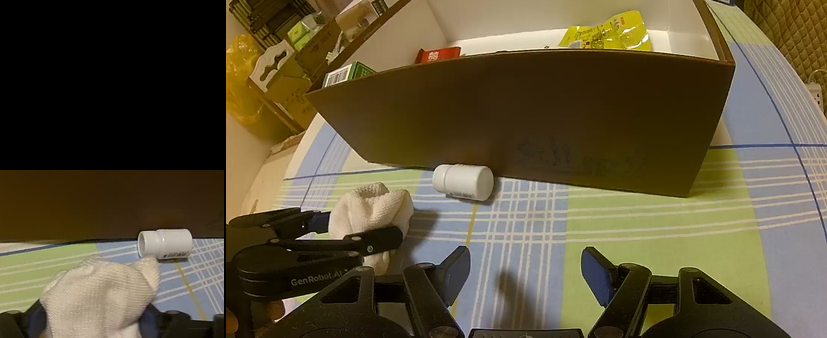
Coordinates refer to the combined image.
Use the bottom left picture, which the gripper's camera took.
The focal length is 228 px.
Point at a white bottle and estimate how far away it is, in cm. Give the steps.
Pixel: (164, 244)
Opposite edges: (164, 229), (165, 260)
Size in pixels = √((165 - 164)² + (260 - 229)²) = 31 px
True size ≈ 2.8 cm
Depth = focal length · true size / size in pixels = 228 · 2.8 / 31 = 20.6 cm
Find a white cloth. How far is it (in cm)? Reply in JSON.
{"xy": [99, 297], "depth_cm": 11.7}
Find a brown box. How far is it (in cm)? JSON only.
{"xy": [129, 175], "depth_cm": 15.3}
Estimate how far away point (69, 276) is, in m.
0.125
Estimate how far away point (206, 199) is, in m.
0.177
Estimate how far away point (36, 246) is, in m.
0.206
